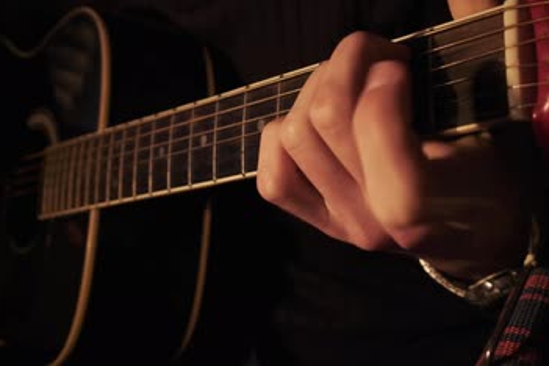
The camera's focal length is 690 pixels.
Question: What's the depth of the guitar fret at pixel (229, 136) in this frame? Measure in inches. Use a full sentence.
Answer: The z-distance from the camera to the guitar fret at pixel (229, 136) is 16.3 in.

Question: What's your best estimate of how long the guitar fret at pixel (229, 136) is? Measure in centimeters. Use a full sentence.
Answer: At full length, the guitar fret at pixel (229, 136) measures close to 4.9 cm.

